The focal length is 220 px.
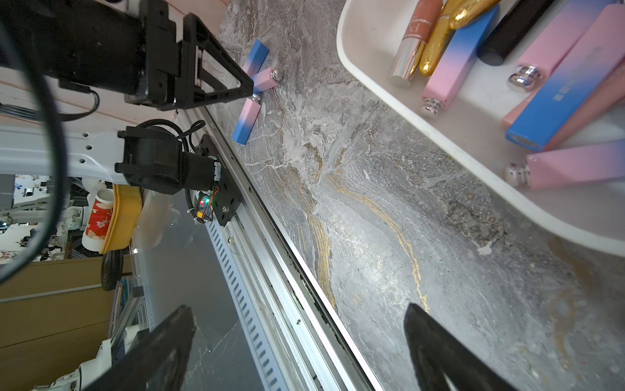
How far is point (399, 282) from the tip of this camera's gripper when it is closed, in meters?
0.140

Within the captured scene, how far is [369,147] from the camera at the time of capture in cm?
23.3

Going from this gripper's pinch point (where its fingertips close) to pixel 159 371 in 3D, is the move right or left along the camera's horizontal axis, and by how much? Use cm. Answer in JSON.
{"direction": "left", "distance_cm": 4.9}

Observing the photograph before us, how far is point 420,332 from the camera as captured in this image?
0.274 feet

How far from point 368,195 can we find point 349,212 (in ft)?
0.090

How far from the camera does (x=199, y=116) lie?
513 mm

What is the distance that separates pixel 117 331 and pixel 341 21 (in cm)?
94.6

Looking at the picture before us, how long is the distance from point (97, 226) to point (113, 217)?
0.073m

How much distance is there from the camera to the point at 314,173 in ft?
0.911

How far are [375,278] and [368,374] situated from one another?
0.086 metres

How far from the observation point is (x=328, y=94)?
0.905ft

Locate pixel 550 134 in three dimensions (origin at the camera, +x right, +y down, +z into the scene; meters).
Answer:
(0.144, -0.032, 0.127)

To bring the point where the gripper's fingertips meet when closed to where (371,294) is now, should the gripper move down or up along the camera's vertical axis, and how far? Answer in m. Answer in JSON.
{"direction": "down", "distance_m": 0.043}

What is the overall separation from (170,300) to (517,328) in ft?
1.979

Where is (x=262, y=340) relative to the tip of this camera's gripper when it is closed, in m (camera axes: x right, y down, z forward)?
(-0.055, 0.140, 0.209)

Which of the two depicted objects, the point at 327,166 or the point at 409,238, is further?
the point at 327,166

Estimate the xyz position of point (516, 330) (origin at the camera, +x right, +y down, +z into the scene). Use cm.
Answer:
(14.7, 8.7, 14.9)

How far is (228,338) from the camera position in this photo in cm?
35.3

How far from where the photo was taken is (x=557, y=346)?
0.138m

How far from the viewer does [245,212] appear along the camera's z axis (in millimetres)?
363

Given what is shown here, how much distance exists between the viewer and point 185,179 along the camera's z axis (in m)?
0.363

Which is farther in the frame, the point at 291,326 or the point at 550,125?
the point at 291,326

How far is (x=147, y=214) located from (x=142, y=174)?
1.522 feet

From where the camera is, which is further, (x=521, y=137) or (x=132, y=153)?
(x=132, y=153)

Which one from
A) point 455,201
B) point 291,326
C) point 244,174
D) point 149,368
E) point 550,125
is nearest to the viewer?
point 149,368

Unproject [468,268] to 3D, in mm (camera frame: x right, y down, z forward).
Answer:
(129, 54, 169)

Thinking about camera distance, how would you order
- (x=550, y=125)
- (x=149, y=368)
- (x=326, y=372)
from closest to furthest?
(x=149, y=368) → (x=550, y=125) → (x=326, y=372)
